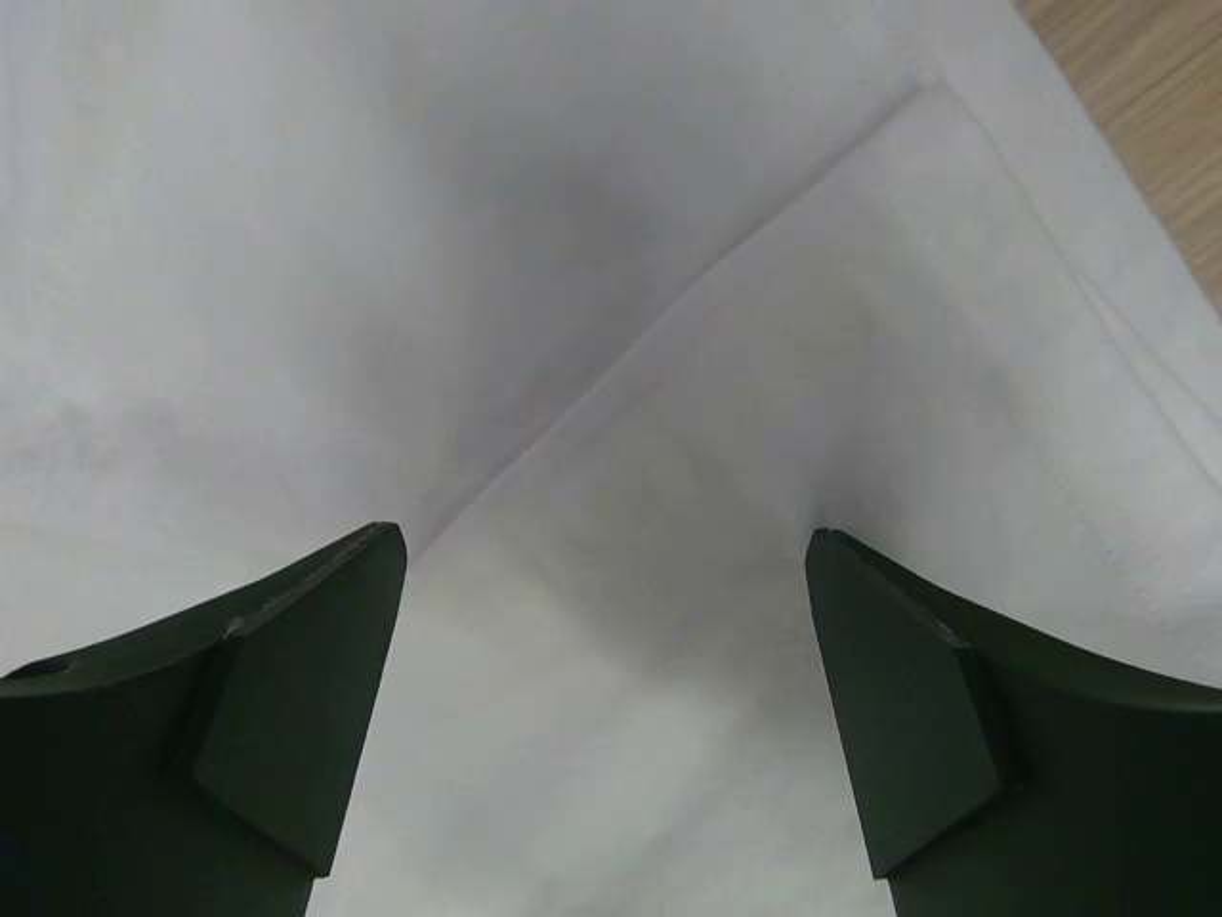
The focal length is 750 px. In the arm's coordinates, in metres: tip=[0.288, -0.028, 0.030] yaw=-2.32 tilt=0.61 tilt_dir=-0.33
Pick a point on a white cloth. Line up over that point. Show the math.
White cloth: at (464, 272)
Where the gripper would land: (624, 512)
Offset right in the picture ≈ -0.034 m
Offset up in the picture ≈ 0.051 m
Picture right, in the arm's axes = (cos(yaw), sin(yaw)) = (cos(-2.32), sin(-2.32)) = (-0.681, -0.732)
Picture up, in the arm's axes = (-sin(yaw), cos(yaw)) = (0.732, -0.681)
Move = offset right · picture right + offset up · picture up = -0.034 · (-0.681, -0.732) + 0.051 · (0.732, -0.681) = (0.060, -0.010) m
New position = tip + move = (0.288, -0.028) + (0.060, -0.010) = (0.348, -0.038) m
Length of the move = √(0.060² + (-0.010)²) = 0.061 m
Lined up before the move (within 0.02 m)? 0.061 ≥ 0.02, so no
